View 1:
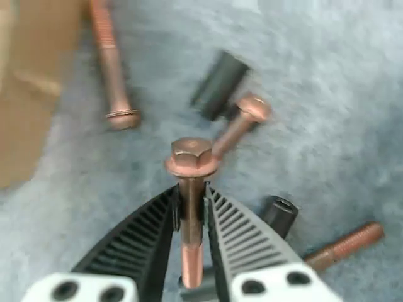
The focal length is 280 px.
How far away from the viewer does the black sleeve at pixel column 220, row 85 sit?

Approximately 0.146 m.

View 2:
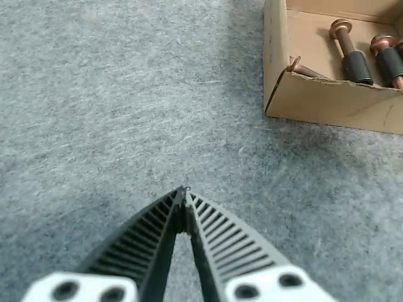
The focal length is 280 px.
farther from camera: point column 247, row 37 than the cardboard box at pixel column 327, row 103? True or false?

True.

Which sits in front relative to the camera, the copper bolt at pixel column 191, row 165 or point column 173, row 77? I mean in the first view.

The copper bolt at pixel column 191, row 165.

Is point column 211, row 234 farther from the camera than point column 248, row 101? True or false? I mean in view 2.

False.

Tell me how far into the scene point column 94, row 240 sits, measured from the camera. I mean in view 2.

Approximately 0.170 m.

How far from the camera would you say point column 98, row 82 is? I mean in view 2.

Approximately 0.235 m.

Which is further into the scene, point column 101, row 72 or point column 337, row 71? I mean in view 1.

Point column 101, row 72.

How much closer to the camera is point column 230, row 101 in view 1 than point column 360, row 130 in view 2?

0.066 m.

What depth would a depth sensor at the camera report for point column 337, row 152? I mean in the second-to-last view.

Approximately 0.158 m.

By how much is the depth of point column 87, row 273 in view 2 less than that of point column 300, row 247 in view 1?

0.090 m.

